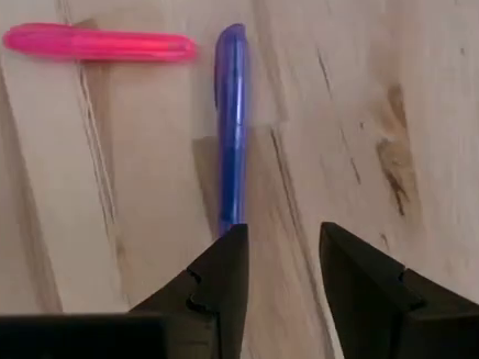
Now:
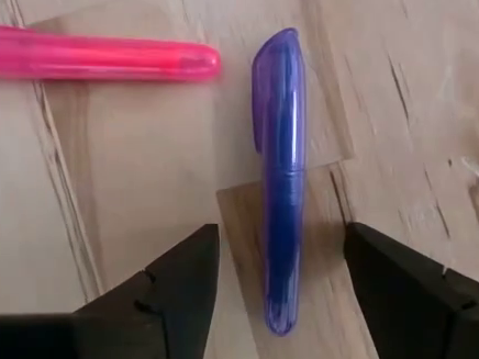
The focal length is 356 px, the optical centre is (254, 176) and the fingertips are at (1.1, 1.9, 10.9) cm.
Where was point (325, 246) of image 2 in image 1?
[266, 186]
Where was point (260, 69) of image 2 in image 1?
[220, 53]
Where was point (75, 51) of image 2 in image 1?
[101, 40]
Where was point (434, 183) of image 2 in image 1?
[349, 141]
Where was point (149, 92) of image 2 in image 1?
[148, 69]
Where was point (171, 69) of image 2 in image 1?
[162, 53]
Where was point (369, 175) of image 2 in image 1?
[299, 132]
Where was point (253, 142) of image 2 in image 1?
[216, 106]
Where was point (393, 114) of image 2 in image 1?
[319, 86]
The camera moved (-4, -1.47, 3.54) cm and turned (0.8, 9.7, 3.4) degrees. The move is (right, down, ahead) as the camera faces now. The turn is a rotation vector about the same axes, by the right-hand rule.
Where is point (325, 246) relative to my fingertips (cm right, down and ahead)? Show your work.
Same point in image 1: (266, 186)
Lens distortion: small
Corrected for the turn = (266, 186) rotated by (-0.8, -9.7, -3.4) degrees = (206, 192)
Parallax in x = 206 - 325 = -119 px
Pixels from centre = 206 - 254 = -48 px
Depth = (focal length · move right - pixels from centre · move ahead) / parallax = (356 · (-4) - (-48) · 3.54) / (-119) = (-1424 - (-169.92)) / (-119) = -1254.08 / (-119) = 10.5 cm
Right of the camera = (x - centre x) · depth / focal length = (325 - 254) · 10.5 / 356 = 2.1 cm
Down from the camera = (y - centre y) · depth / focal length = (246 - 176) · 10.5 / 356 = 2.1 cm
From the fingertips = (right, down, depth) - fingertips = (2.1, 2.1, 10.5) - (1.1, 1.9, 10.9) = (1.0, 0.2, -0.4) cm
Would closing now pinch that exact spot? yes
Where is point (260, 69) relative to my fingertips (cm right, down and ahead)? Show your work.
Same point in image 1: (220, 53)
Lens distortion: small
Corrected for the turn = (220, 53) rotated by (-0.8, -9.7, -3.4) degrees = (151, 59)
Parallax in x = 151 - 260 = -109 px
Pixels from centre = 151 - 254 = -103 px
Depth = (focal length · move right - pixels from centre · move ahead) / parallax = (356 · (-4) - (-103) · 3.54) / (-109) = (-1424 - (-364.62)) / (-109) = -1059.38 / (-109) = 9.7 cm
Right of the camera = (x - centre x) · depth / focal length = (260 - 254) · 9.7 / 356 = 0.2 cm
Down from the camera = (y - centre y) · depth / focal length = (69 - 176) · 9.7 / 356 = -2.9 cm
From the fingertips = (right, down, depth) - fingertips = (0.2, -2.9, 9.7) - (1.1, 1.9, 10.9) = (-0.9, -4.8, -1.2) cm
Would closing now pinch that exact spot? no
